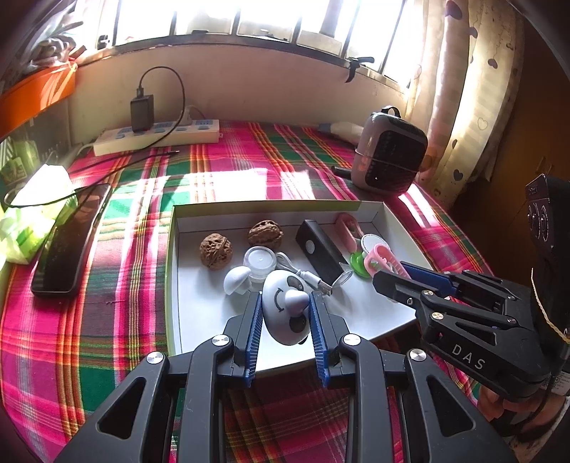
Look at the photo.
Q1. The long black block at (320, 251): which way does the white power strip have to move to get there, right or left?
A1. right

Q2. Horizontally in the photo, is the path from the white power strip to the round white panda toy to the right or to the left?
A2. right

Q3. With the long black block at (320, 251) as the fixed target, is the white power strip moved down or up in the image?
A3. down

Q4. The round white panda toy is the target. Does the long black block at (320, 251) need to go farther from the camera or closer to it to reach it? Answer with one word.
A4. closer

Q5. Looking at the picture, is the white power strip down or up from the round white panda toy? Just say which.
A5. up

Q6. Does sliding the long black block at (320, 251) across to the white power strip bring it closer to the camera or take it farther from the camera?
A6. farther

